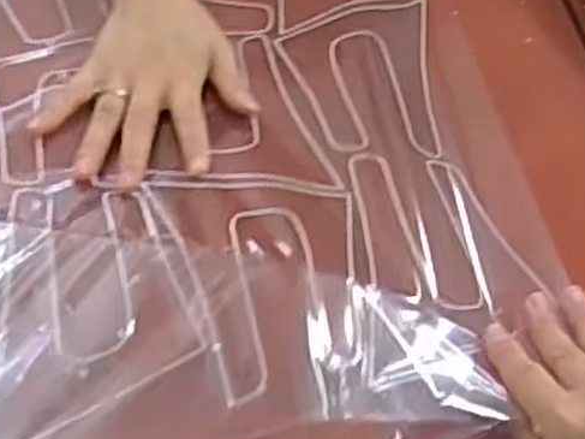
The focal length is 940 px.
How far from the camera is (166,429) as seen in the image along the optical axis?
17.58 inches

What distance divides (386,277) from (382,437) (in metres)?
0.119

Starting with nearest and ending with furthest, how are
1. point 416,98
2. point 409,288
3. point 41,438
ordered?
point 41,438
point 409,288
point 416,98

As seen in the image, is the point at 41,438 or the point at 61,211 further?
the point at 61,211

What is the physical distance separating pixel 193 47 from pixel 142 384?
0.242 metres

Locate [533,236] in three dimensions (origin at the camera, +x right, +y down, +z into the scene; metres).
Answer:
(0.138, 0.009, 0.527)

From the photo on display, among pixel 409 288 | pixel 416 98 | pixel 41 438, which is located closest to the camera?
pixel 41 438

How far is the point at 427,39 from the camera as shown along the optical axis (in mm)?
658

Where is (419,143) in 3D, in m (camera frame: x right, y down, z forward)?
(0.081, -0.048, 0.585)

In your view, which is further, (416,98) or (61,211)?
(416,98)

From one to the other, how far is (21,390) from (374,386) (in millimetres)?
172

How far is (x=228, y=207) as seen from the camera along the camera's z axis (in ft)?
1.751

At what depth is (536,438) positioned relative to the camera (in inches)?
16.98

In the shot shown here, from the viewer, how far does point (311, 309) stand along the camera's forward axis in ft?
1.584

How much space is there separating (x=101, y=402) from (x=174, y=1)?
0.931ft

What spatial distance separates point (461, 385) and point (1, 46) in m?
0.391

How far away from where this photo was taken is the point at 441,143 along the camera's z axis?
0.583 metres

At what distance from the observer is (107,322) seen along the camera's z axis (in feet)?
1.594

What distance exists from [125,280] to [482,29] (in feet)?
1.125

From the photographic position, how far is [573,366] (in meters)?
0.453

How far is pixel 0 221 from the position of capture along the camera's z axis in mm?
528

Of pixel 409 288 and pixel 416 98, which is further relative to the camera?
pixel 416 98

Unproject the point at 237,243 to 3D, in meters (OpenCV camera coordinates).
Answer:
(-0.029, 0.013, 0.510)
